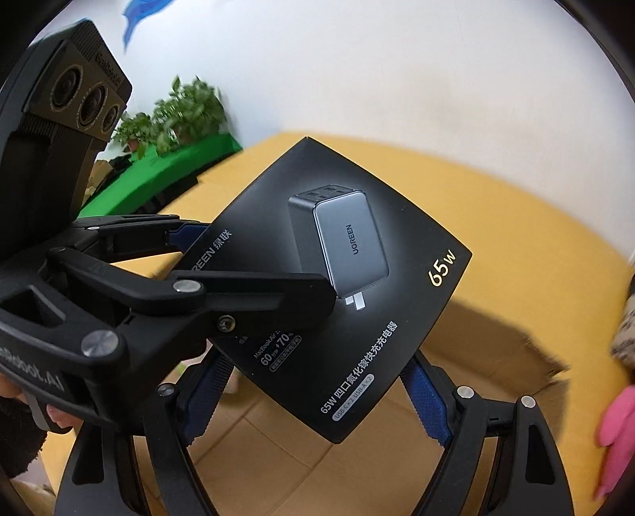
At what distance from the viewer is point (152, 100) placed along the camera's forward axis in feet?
3.631

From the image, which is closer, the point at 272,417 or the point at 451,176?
the point at 272,417

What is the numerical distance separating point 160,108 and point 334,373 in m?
1.267

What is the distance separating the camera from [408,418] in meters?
0.192

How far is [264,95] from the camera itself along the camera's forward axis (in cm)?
72.7

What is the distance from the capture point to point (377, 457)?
0.173 metres

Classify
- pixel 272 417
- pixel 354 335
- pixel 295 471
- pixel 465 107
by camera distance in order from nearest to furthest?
pixel 354 335 → pixel 295 471 → pixel 272 417 → pixel 465 107

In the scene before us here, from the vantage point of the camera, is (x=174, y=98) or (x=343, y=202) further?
(x=174, y=98)

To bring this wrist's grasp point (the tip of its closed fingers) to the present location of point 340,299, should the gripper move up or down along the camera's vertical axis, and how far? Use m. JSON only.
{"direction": "up", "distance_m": 0.026}

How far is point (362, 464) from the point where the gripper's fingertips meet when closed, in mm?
151

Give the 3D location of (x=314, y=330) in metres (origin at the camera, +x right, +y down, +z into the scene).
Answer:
(0.000, 0.023, 0.096)

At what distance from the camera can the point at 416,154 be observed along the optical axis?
55.1 cm

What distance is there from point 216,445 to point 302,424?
3.78 inches

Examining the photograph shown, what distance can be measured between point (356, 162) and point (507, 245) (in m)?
0.386

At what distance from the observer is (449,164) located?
0.508 m

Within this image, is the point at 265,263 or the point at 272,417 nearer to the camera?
the point at 265,263

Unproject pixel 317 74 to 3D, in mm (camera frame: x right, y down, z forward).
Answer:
(12, -606, 563)

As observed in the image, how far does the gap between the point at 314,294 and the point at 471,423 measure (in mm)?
74

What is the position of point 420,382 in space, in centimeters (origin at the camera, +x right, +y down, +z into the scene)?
(4.5, 4.7, 9.0)

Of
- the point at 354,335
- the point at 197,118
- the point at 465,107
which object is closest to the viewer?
the point at 354,335

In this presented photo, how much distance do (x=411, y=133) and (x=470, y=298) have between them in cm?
56.6

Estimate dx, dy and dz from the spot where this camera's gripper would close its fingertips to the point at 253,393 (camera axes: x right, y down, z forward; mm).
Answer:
(-65, 90, 101)

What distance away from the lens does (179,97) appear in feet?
2.558

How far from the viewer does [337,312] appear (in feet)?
0.322

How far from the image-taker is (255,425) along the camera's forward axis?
0.207 meters

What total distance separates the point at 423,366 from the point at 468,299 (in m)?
0.122

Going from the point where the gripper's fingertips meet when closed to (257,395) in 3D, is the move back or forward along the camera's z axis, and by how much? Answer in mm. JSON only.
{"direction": "forward", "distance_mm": 99}
